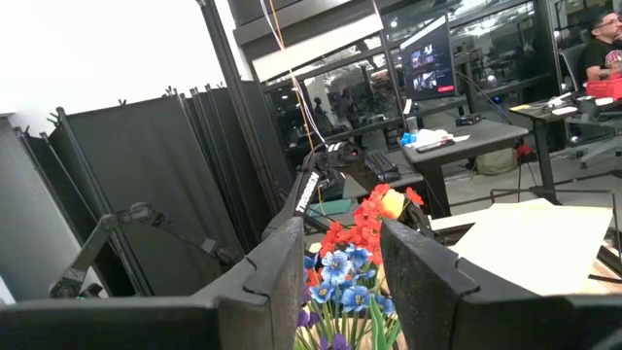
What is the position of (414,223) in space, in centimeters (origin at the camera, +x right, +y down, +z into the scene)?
(25.5, 12.6, 82.1)

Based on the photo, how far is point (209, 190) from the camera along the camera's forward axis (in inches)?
109.64

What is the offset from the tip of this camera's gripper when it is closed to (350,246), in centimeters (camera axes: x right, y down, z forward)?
(3.0, 6.8, 27.1)

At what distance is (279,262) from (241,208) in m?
3.112

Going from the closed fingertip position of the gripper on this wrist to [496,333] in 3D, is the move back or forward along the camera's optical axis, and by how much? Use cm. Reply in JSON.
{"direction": "back", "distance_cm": 6.0}

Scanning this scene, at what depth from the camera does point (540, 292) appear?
42.1 centimetres

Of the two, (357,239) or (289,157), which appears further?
(289,157)

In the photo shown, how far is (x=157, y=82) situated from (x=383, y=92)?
7.526 feet

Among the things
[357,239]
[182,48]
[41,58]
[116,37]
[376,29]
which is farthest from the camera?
[376,29]

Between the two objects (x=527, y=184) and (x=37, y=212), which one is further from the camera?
(x=527, y=184)

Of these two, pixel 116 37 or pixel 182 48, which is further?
pixel 182 48

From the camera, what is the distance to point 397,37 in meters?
3.425

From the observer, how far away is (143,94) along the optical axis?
2.598 metres

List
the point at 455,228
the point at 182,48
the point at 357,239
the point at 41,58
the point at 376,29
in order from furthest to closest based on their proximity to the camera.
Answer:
the point at 376,29, the point at 182,48, the point at 41,58, the point at 455,228, the point at 357,239

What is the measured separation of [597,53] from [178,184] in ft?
11.714

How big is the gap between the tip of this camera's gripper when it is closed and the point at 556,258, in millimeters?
521

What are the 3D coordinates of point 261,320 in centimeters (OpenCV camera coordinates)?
(-0.9, 2.5, 5.4)

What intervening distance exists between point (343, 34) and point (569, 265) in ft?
11.266

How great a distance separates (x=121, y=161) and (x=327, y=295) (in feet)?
7.750

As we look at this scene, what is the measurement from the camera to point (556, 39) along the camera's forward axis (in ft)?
9.951

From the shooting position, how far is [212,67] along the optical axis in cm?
318.9

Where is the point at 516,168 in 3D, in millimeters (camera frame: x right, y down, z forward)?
(2057, -63, 3217)

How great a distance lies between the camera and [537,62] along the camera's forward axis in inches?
129.07

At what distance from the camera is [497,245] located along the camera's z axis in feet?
1.821

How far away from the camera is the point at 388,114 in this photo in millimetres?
3597

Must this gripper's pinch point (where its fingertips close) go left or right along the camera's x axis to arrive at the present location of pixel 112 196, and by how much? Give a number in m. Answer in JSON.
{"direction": "left", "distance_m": 1.411}

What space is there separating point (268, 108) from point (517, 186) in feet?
8.800
